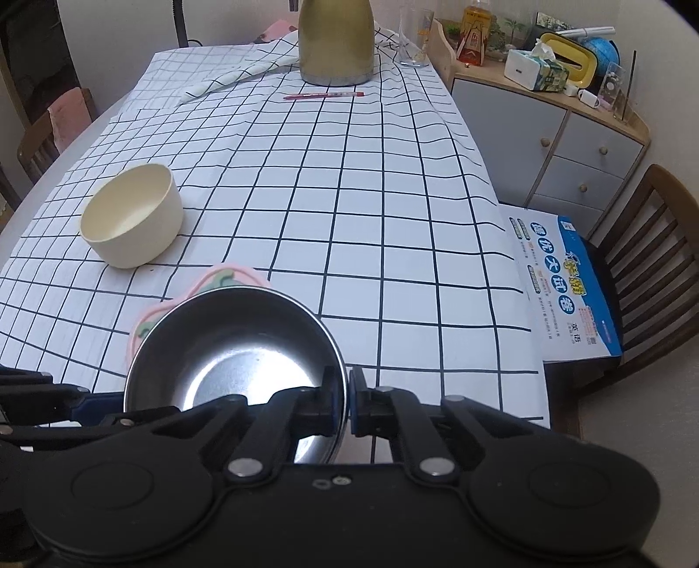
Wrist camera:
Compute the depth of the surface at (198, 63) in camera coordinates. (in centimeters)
55.5 cm.
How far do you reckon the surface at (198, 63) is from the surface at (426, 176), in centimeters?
62.9 cm.
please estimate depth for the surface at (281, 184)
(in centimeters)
34.1 cm.
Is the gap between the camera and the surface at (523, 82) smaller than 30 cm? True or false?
False.
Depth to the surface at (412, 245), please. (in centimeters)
29.3 cm.
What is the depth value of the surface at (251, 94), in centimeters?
49.0 cm.
